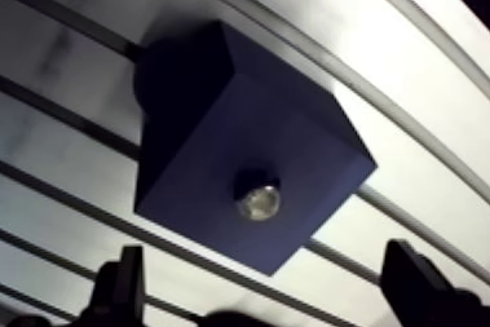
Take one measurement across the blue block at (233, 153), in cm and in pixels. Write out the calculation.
True span ≈ 11.1 cm
Opposite edges: (133, 86), (329, 217)
Apparent span = sqrt((329 - 133)^2 + (217 - 86)^2) = 236 px
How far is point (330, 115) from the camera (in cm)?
21.0
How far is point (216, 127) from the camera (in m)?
0.184
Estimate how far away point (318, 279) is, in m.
0.333
